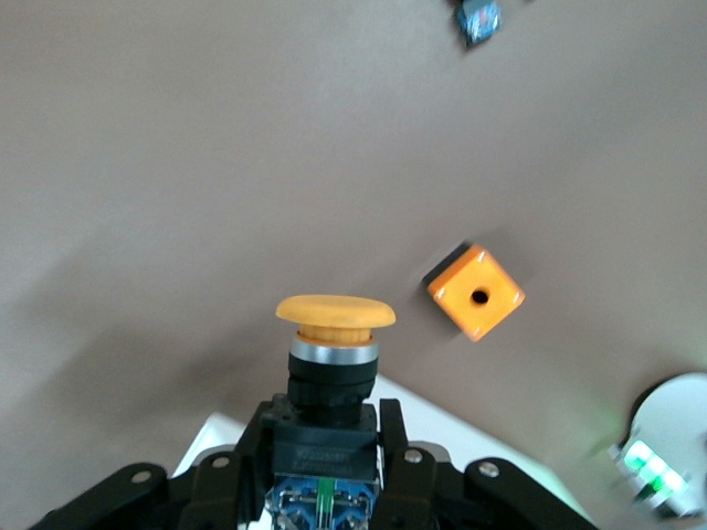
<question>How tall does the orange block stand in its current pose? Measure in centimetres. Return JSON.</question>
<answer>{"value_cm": 6.1}</answer>
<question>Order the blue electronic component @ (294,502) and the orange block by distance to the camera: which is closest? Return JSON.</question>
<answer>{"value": "blue electronic component"}</answer>
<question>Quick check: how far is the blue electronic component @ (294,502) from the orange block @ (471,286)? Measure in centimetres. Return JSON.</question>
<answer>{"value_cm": 38.5}</answer>
